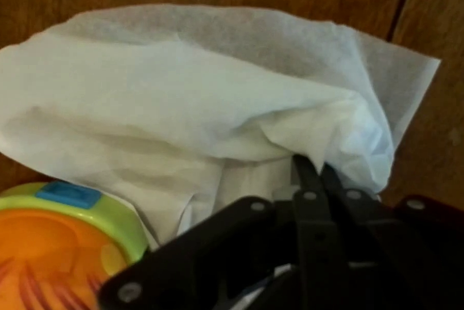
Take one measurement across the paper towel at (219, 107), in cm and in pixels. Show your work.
True span ~ 18.9 cm
Endpoints: (3, 153), (439, 61)
Span in the image = sqrt((439 - 3)**2 + (153 - 61)**2) = 446 px
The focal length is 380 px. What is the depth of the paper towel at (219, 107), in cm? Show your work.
Depth = focal length * true span / span in the image = 380 * 18.9 / 446 = 16.1 cm
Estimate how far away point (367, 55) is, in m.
0.157
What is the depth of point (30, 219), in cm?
14.6
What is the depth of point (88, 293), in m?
0.136
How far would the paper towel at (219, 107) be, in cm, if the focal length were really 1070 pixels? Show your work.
Depth = focal length * true span / span in the image = 1070 * 18.9 / 446 = 45.3 cm
